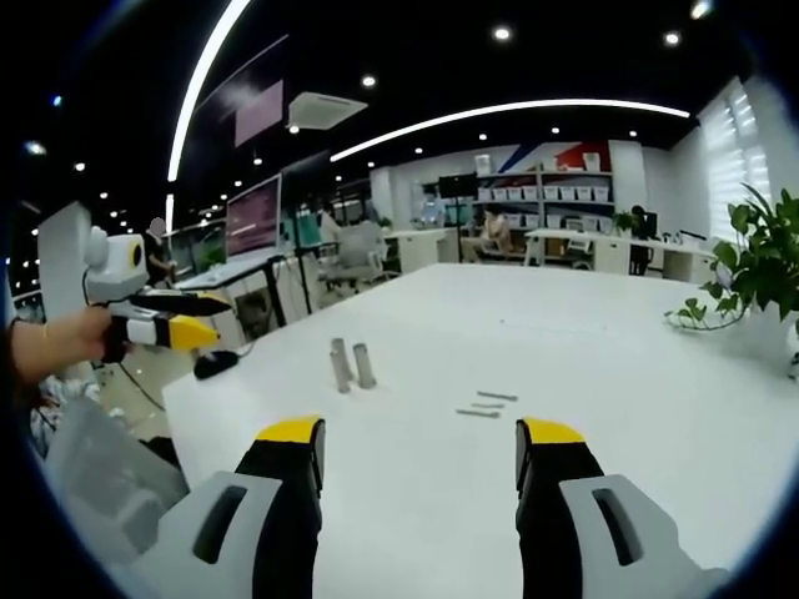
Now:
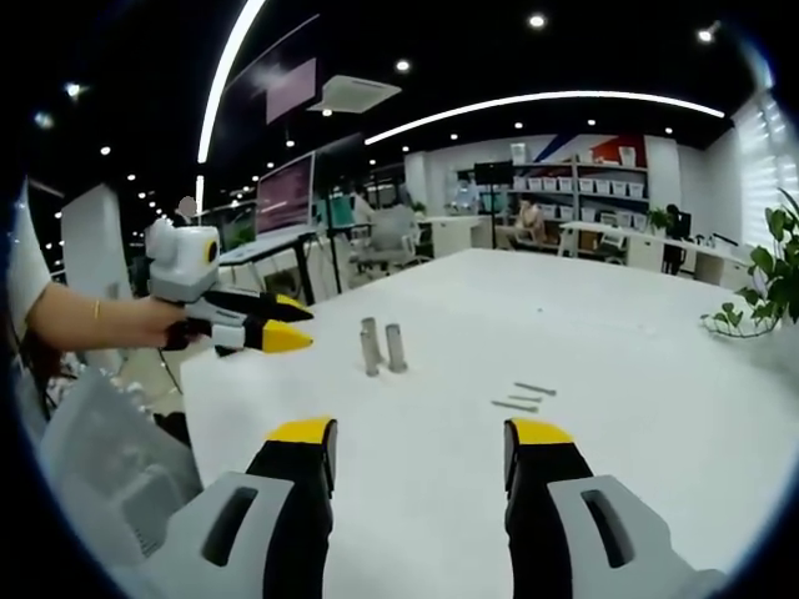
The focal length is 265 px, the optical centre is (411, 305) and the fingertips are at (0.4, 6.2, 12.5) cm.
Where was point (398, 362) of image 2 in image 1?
[367, 379]
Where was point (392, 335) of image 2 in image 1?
[360, 353]
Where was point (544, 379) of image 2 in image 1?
[507, 387]
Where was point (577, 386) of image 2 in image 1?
[539, 390]
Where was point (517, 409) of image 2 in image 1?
[480, 415]
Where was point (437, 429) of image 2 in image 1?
[407, 439]
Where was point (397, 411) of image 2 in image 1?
[369, 424]
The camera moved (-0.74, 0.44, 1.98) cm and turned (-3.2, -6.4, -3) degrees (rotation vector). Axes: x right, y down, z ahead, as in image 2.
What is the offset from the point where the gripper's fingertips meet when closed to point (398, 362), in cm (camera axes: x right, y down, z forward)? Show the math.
Same point in image 1: (367, 379)
Lens distortion: small
With the camera's turn undone = (367, 379) rotated by (3.2, 6.4, 3) degrees = (394, 361)
Shift in x = 394 − 398 = -4 px, too small to triangulate
Depth ≈ 34.8 cm
Right of the camera = (x − centre x) × depth ÷ focal length = (398 − 411) × 34.8 ÷ 265 = -1.7 cm
Down from the camera = (y − centre y) × depth ÷ focal length = (362 − 305) × 34.8 ÷ 265 = 7.5 cm
From the fingertips = (right, down, depth) − fingertips = (-1.7, 7.5, 34.8) − (0.4, 6.2, 12.5) = (-2.1, 1.3, 22.3) cm
If I closed now, would that point be between the fingertips? no
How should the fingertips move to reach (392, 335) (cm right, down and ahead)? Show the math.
Same point in image 1: (360, 353)
Lens distortion: small
With the camera's turn undone = (360, 353) rotated by (3.2, 6.4, 3) degrees = (388, 335)
Shift in x = 388 − 392 = -4 px, too small to triangulate
Depth ≈ 33.3 cm
Right of the camera = (x − centre x) × depth ÷ focal length = (392 − 411) × 33.3 ÷ 265 = -2.4 cm
Down from the camera = (y − centre y) × depth ÷ focal length = (335 − 305) × 33.3 ÷ 265 = 3.8 cm
From the fingertips = (right, down, depth) − fingertips = (-2.4, 3.8, 33.3) − (0.4, 6.2, 12.5) = (-2.8, -2.4, 20.8) cm
If I closed now, would that point be between the fingertips? no
